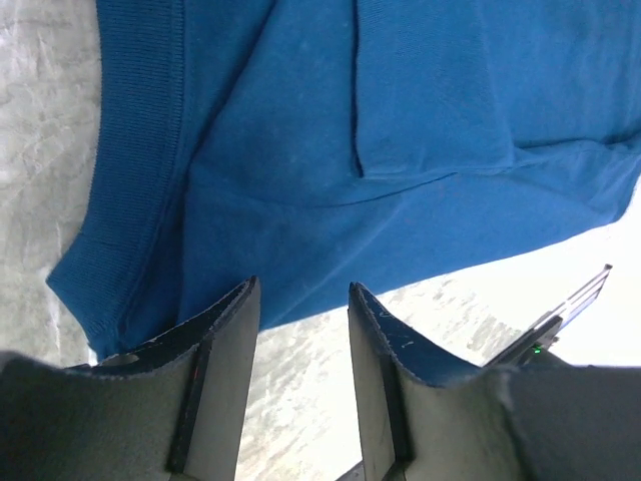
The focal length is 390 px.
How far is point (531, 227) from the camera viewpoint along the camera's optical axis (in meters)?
0.334

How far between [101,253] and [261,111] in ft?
0.243

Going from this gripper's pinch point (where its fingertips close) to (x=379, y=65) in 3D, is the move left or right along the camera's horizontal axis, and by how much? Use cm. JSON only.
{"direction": "right", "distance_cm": 3.1}

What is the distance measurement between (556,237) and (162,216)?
1.254ft

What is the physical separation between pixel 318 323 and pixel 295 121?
12.3 centimetres

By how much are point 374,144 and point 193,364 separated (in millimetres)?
132

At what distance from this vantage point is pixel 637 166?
448 millimetres

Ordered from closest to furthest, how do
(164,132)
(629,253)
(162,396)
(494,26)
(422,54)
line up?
(162,396), (164,132), (422,54), (494,26), (629,253)

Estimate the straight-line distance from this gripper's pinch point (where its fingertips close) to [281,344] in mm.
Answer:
81

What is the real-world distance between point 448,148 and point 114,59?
0.158 meters

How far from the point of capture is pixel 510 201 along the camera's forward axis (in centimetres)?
28.9

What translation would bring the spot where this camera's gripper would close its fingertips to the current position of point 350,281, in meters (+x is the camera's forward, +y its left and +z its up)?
(0.066, -0.023, -0.003)

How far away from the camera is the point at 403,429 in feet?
0.182

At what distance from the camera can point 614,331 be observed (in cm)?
72.9

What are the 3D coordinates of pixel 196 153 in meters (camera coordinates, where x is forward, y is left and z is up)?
(0.138, 0.043, 0.032)

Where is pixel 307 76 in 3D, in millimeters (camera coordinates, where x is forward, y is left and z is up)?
(148, 4, 63)

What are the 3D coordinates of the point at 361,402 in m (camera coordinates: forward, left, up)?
(0.103, -0.011, -0.042)

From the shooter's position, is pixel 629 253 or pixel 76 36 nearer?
pixel 76 36

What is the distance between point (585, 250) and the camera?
0.535 metres

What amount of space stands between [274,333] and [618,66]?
0.356 m

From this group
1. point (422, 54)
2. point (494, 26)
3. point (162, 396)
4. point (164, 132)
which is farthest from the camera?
point (494, 26)

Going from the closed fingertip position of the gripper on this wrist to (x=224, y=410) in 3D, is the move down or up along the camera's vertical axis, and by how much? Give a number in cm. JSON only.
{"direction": "down", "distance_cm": 2.4}

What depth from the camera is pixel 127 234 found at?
0.436 ft

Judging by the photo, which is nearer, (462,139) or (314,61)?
(314,61)

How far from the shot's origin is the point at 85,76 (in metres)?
0.111

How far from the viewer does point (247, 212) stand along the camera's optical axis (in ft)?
0.502

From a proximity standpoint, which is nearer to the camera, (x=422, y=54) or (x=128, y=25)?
(x=128, y=25)
